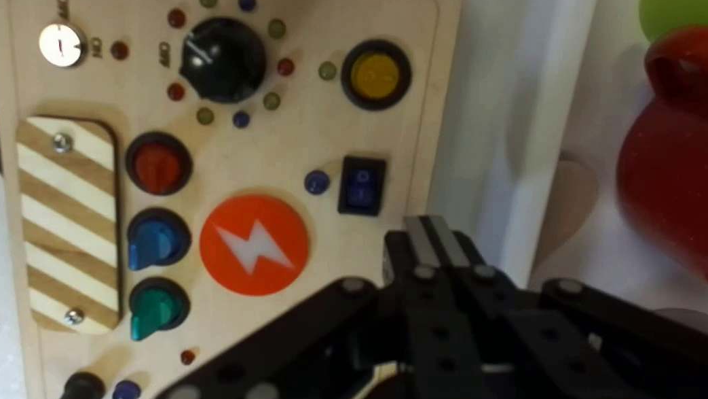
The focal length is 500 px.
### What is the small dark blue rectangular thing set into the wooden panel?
It looks like a rocker switch.

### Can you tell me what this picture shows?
A dark gripper reaches over a wooden panel fitted with colourful knobs, switches, small lights and an orange disc with a lightning bolt, with a shiny red object off to the right.

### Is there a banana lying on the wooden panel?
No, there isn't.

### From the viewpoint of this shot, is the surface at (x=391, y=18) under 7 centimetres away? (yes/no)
no

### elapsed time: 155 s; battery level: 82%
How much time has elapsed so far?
So far, 155 seconds have elapsed.

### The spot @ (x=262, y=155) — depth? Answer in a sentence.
That's 17.1 centimetres.

